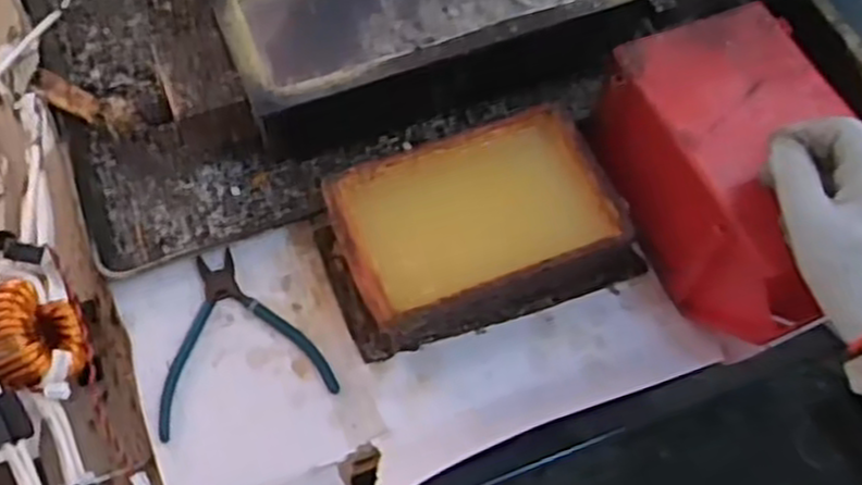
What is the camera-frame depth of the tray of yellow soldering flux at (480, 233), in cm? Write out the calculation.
Edge pixels: (330, 277), (612, 184)
Physical size across the line of sight ≈ 22.6 cm
Apparent size = √((612 - 330)² + (277 - 184)²) = 297 px
Focal length ≈ 810 px
Depth = focal length · physical size / apparent size = 810 · 22.6 / 297 = 61.6 cm
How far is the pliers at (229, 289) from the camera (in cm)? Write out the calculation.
Edge pixels: (228, 248), (162, 442)
Physical size across the line of sight ≈ 15.3 cm
Apparent size = √((228 - 162)² + (442 - 248)²) = 205 px
Depth = focal length · physical size / apparent size = 810 · 15.3 / 205 = 60.5 cm
